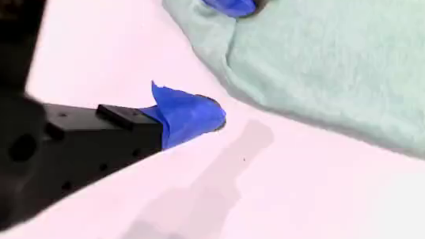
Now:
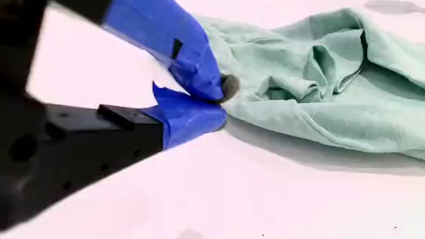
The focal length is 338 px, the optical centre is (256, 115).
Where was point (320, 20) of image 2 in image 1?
out of view
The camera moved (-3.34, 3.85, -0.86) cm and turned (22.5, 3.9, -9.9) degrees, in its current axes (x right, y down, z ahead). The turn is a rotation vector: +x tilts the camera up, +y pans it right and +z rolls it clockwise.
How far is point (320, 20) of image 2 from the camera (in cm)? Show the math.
In image 1: out of view, so can't triangulate
Estimated depth ≈ 23.2 cm
